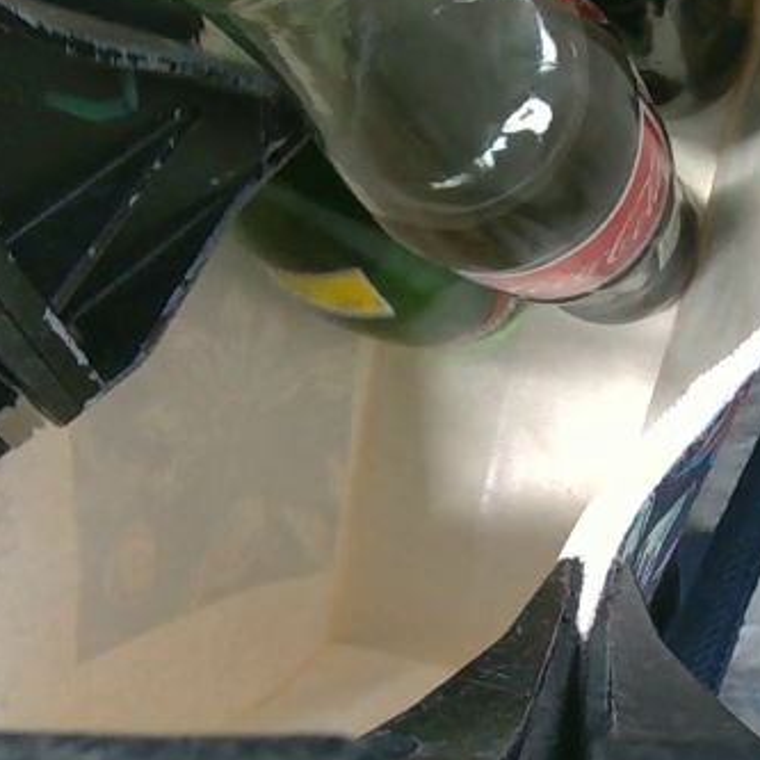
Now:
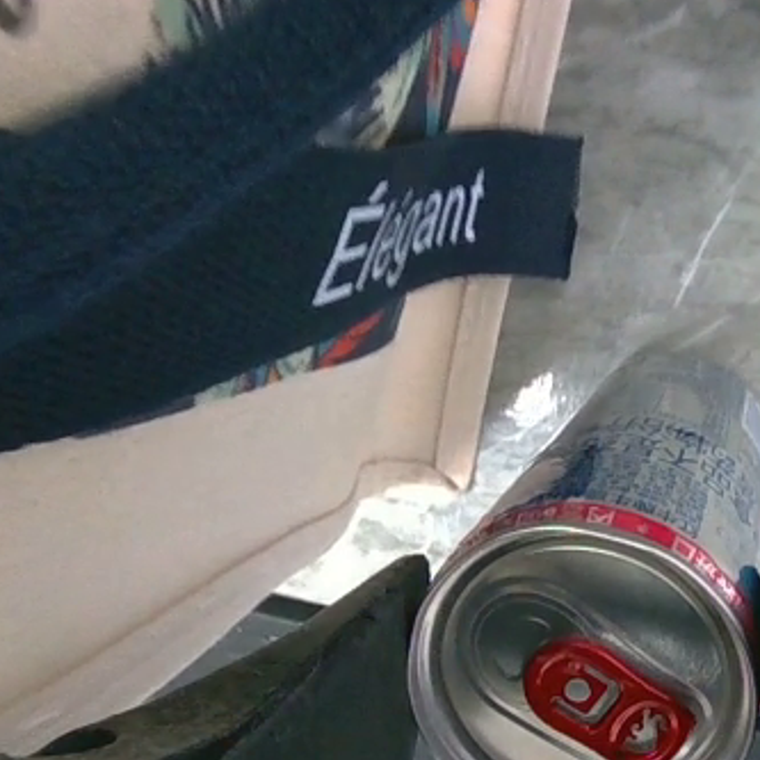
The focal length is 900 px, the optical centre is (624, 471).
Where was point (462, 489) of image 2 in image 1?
hidden
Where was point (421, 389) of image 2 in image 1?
hidden
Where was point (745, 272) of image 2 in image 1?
out of view
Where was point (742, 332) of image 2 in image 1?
out of view
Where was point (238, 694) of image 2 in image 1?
on the gripper
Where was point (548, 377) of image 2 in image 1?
hidden
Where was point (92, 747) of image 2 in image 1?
on the gripper
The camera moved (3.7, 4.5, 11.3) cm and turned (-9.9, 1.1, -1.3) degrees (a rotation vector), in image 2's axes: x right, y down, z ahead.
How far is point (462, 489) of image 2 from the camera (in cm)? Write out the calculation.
Match in image 1: hidden, so can't triangulate
Depth ≈ 27.6 cm
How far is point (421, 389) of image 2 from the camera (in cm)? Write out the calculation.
Match in image 1: hidden, so can't triangulate
Depth ≈ 25.5 cm
